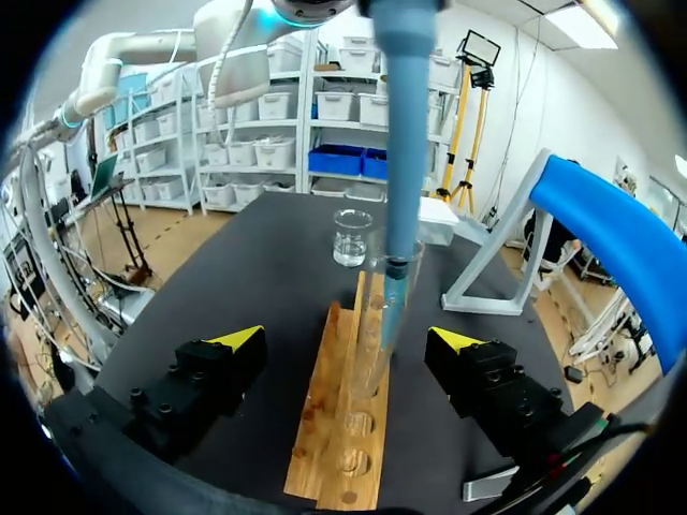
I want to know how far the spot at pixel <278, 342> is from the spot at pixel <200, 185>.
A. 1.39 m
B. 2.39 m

B. 2.39 m

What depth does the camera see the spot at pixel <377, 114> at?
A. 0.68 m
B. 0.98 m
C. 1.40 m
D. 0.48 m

C. 1.40 m

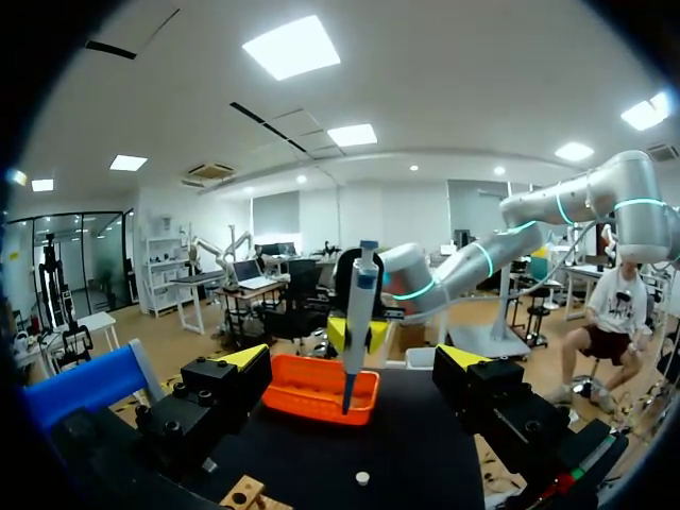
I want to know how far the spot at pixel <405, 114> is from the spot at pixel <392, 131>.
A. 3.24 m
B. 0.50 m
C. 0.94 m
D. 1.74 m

B. 0.50 m

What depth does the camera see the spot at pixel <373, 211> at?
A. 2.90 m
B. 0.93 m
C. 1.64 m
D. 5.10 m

D. 5.10 m

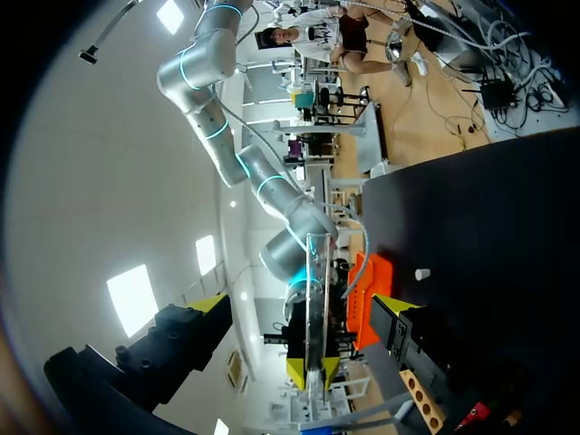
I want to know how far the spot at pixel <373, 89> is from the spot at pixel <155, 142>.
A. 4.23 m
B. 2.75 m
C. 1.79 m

B. 2.75 m

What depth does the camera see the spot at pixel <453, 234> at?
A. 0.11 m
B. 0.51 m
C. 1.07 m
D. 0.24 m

D. 0.24 m

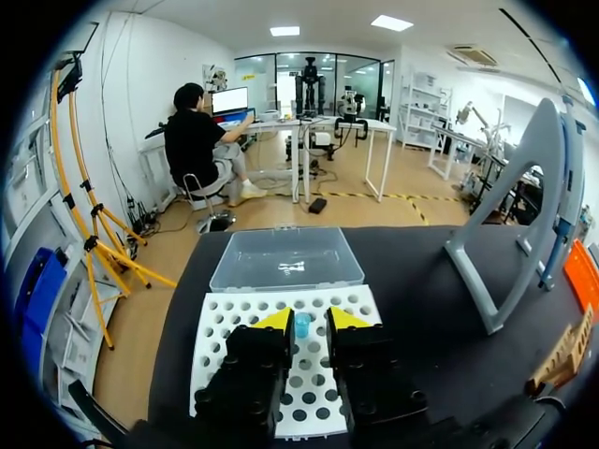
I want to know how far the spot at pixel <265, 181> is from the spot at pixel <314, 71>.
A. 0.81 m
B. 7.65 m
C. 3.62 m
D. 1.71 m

D. 1.71 m

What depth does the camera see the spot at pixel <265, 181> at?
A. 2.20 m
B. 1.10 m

A. 2.20 m

